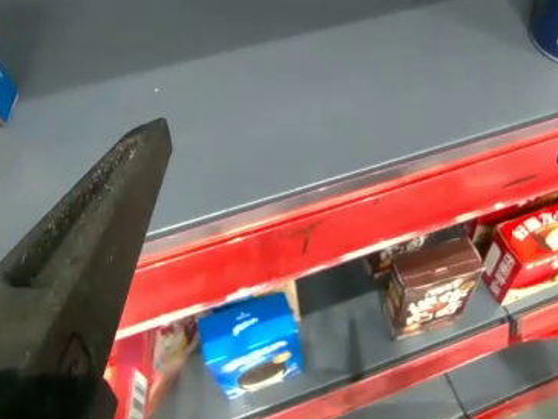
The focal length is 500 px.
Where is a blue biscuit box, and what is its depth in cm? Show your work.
Location: (249, 332)
Edge pixels: (205, 361), (297, 327)
Apparent size = sqrt((297 - 205)^2 + (361 - 327)^2) = 98 px
Physical size: about 9.7 cm
Depth = focal length * physical size / apparent size = 500 * 9.7 / 98 = 49.5 cm
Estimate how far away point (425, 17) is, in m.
0.367
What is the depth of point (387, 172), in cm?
28.0
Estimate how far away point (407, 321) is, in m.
0.595
